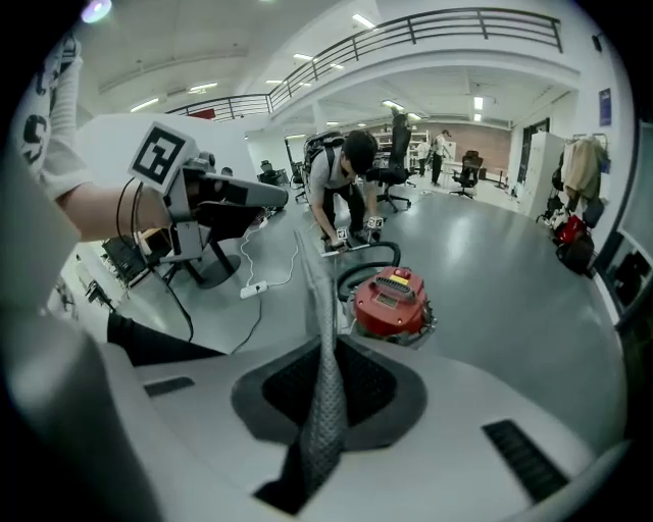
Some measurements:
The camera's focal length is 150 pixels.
The camera sees the surface at (403, 259) at a depth of 4.0 ft.
The surface at (422, 209) is farther from the camera than the surface at (290, 292) by 2.9 ft.
The camera sees the surface at (203, 319) at a depth of 3.2 ft.
Between the surface at (270, 120) and the surface at (393, 239), the nearer to the camera turns out to be the surface at (393, 239).
The estimated depth of the surface at (286, 249) from the camera is 5.4 ft.
The distance from the surface at (422, 209) to the surface at (286, 249) is 6.4 ft.
